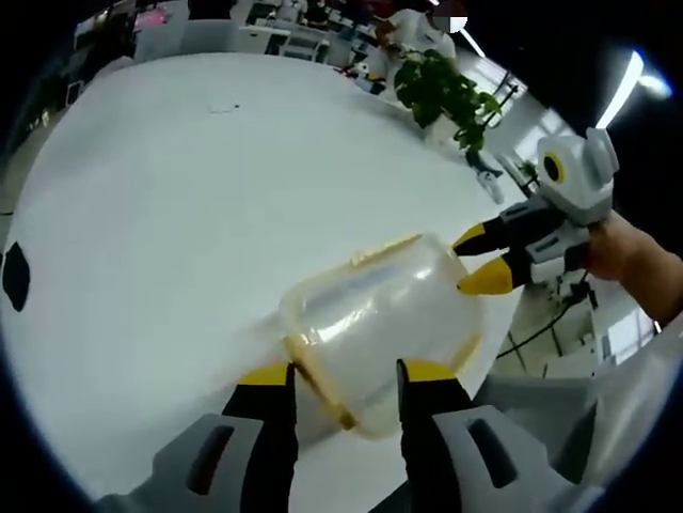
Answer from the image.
Compared with the potted plant at (448,86), is the white table at (160,192) closer to the camera? (Y/N)
Y
Camera distance of pixel (399,229) in millimetres?
314 millimeters
Of pixel (519,133) and pixel (165,312), which sits deeper in the scene?
pixel (519,133)
pixel (253,161) further from lens than pixel (199,417)
(Y/N)
Y
What's the z-distance of pixel (269,329) from the camera in millimetres?
173 millimeters
What's the camera depth reading for pixel (535,266) in millimetres?
132 millimeters
Give me the direct distance from pixel (269,329) to the white table at (160,192). Measure in millimetres.
194 millimeters
